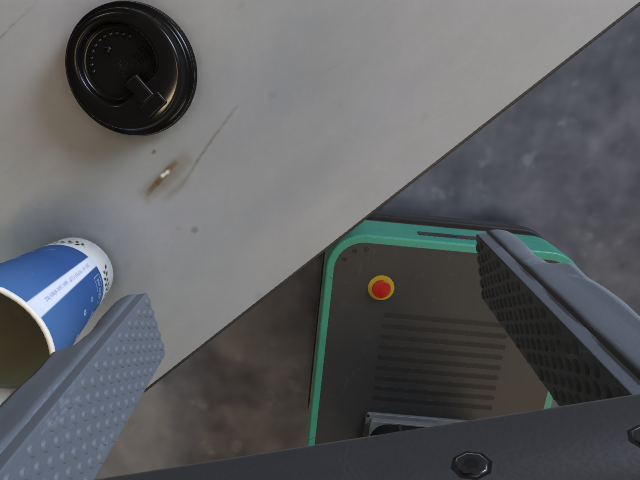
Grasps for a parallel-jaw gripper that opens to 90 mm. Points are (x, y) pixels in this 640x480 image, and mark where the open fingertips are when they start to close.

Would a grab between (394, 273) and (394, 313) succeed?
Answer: No

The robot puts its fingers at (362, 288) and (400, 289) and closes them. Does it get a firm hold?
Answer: Yes

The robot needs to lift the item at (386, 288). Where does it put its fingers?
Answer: [[365, 292], [396, 284]]

